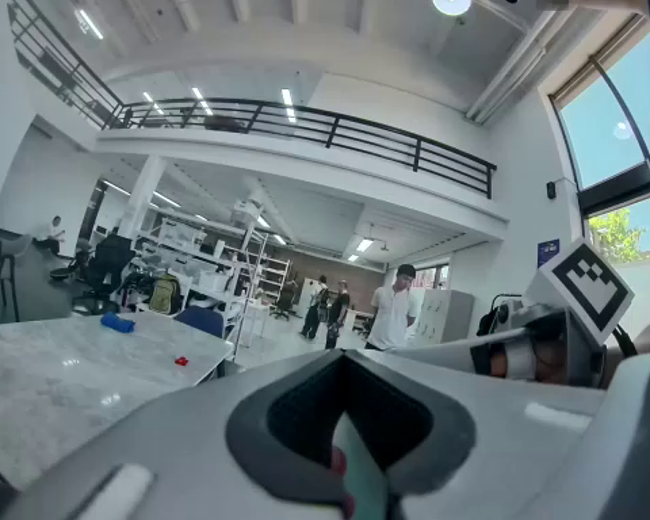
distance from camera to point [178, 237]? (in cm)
243
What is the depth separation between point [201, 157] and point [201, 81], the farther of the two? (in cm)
173
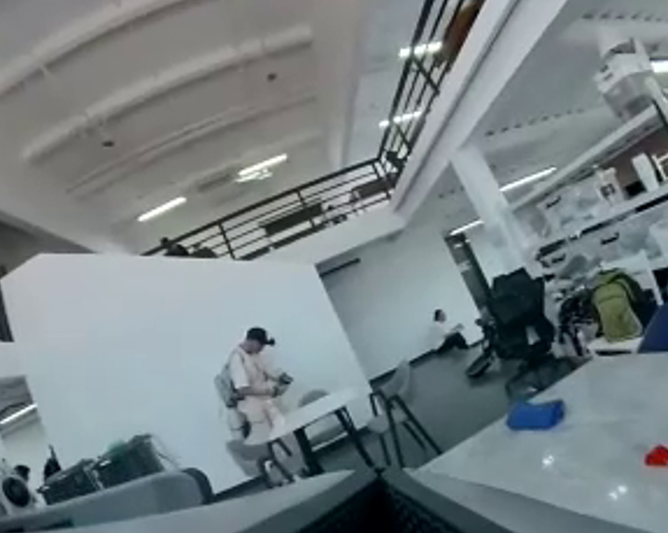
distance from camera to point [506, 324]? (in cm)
251
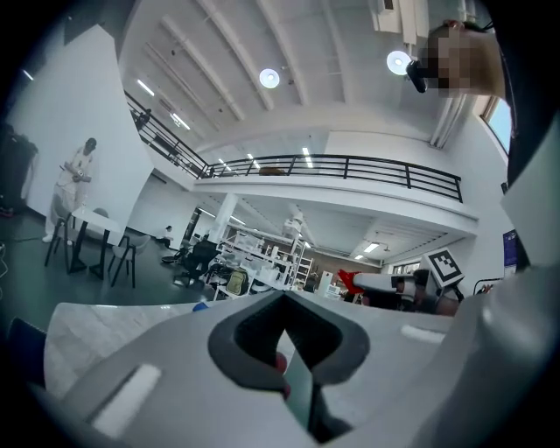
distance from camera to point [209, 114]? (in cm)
445
